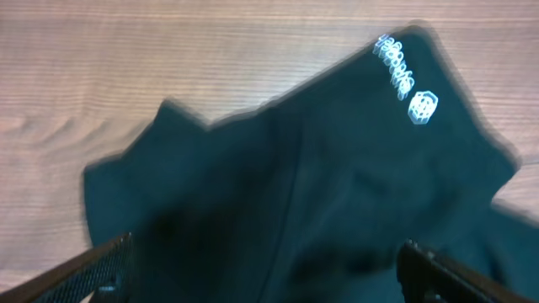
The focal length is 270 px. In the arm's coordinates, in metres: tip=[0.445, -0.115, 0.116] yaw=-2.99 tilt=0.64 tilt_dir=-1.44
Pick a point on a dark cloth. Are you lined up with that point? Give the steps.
Dark cloth: at (272, 202)
Where the gripper would land if lowered straight down: (265, 223)
Error right in the image: about 0.005 m
Error up in the image: about 0.017 m
Image right, in the arm's axes = (cos(yaw), sin(yaw)) = (cos(-2.99), sin(-2.99)) = (-0.989, -0.151)
Image up, in the arm's axes = (-sin(yaw), cos(yaw)) = (0.151, -0.989)
Move = error right * image right + error up * image up = 0.005 * (-0.989, -0.151) + 0.017 * (0.151, -0.989) = (-0.002, -0.018) m
Goal = tip + move = (0.445, -0.115) + (-0.002, -0.018) = (0.443, -0.133) m
Distance to move = sqrt((-0.002)^2 + (-0.018)^2) = 0.018 m
Lined up (within 0.02 m)? 0.018 < 0.02, so yes
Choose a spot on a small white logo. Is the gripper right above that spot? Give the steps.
Small white logo: at (424, 103)
Where the gripper would land if lowered straight down: (265, 223)
Error right in the image: about 0.124 m
Error up in the image: about 0.095 m
Image right, in the arm's axes = (cos(yaw), sin(yaw)) = (cos(-2.99), sin(-2.99)) = (-0.989, -0.151)
Image up, in the arm's axes = (-sin(yaw), cos(yaw)) = (0.151, -0.989)
Move = error right * image right + error up * image up = 0.124 * (-0.989, -0.151) + 0.095 * (0.151, -0.989) = (-0.108, -0.113) m
Goal = tip + move = (0.445, -0.115) + (-0.108, -0.113) = (0.337, -0.228) m
Distance to move = sqrt((-0.108)^2 + (-0.113)^2) = 0.156 m
Lined up (within 0.02 m)? 0.156 >= 0.02, so no
